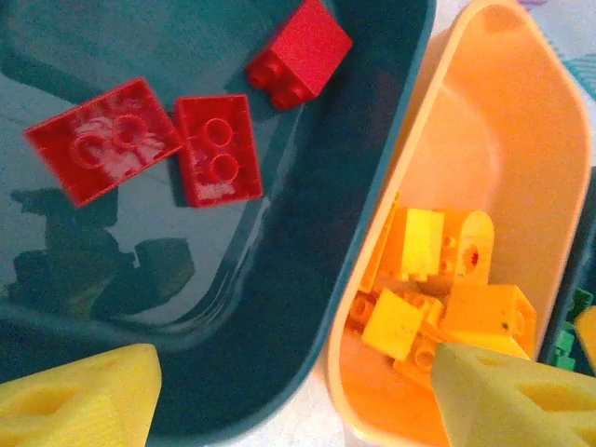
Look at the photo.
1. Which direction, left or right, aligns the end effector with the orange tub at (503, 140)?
right
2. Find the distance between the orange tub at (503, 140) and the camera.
28.0 cm
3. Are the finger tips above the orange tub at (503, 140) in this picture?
no
